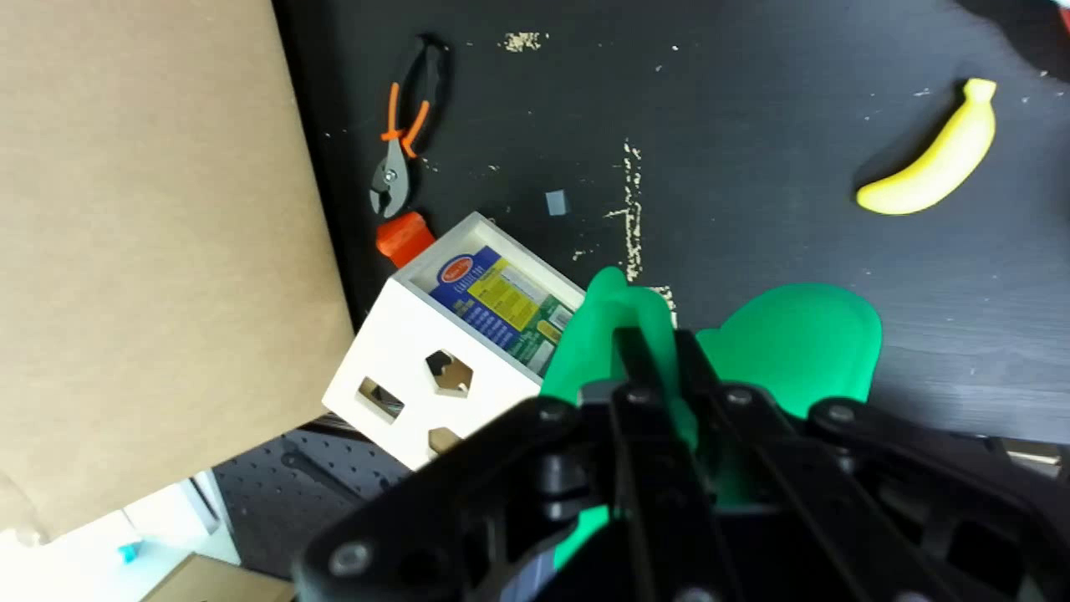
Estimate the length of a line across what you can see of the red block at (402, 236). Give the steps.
Actual span ≈ 4.9 cm
Edges: (381, 253), (424, 221)
Span in the image = √((424 - 381)² + (253 - 221)²) = 54 px
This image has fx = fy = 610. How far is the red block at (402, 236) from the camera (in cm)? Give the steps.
Depth = focal length · actual span / span in the image = 610 · 4.9 / 54 = 55.4 cm
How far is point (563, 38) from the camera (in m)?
0.444
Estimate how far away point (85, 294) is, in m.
0.407
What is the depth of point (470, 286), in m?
0.465
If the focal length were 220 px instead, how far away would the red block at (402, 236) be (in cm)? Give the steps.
Depth = focal length · actual span / span in the image = 220 · 4.9 / 54 = 20.0 cm
